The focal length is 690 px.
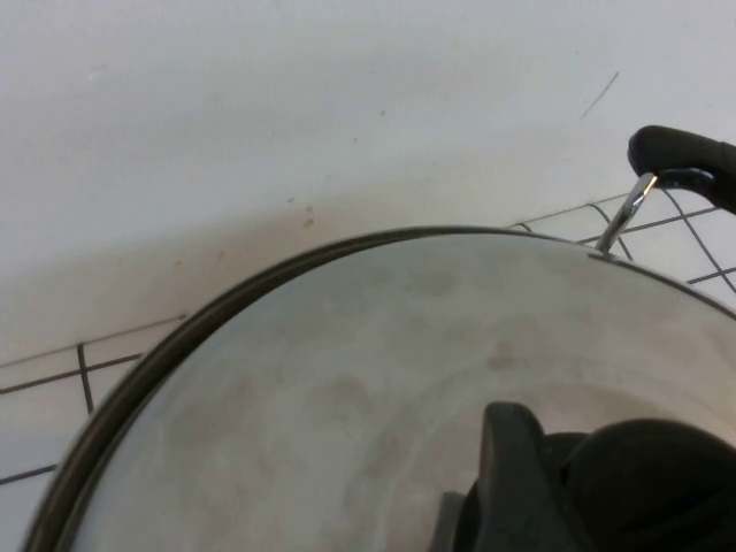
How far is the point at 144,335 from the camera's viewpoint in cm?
36.1

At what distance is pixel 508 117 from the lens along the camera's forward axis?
0.333m

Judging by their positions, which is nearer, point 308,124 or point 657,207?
point 308,124

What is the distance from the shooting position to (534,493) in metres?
0.083

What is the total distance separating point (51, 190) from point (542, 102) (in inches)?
8.70

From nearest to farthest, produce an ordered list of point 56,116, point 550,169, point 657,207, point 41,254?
point 56,116, point 41,254, point 550,169, point 657,207

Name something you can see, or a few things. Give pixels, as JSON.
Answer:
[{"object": "black knob", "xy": [657, 482]}]

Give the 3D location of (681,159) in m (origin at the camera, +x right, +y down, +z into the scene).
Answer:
(0.112, -0.045, 0.247)

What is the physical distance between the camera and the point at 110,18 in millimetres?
219

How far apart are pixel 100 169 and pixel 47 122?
2.8 centimetres

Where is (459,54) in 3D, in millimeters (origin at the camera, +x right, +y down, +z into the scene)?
(40, -96, 289)

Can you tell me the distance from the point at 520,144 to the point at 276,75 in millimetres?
145

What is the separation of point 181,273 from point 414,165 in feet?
0.409

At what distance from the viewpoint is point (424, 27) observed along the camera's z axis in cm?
27.0

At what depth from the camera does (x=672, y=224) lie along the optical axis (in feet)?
1.503

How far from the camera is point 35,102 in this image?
0.232m

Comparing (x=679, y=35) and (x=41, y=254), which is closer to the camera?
(x=41, y=254)

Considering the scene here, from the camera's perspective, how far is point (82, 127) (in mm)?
246
